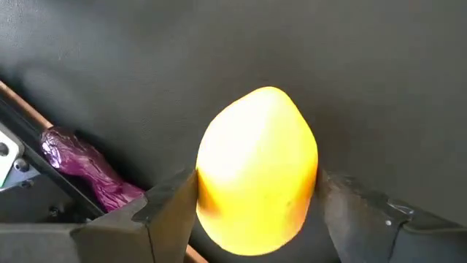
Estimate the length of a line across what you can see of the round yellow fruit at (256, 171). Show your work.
True size: about 4.9 cm
Endpoints: (198, 172), (316, 170)
Apparent size = sqrt((316 - 198)^2 + (172 - 170)^2) = 118 px
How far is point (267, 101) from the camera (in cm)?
9.7
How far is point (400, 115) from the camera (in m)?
0.13
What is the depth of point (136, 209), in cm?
6.7
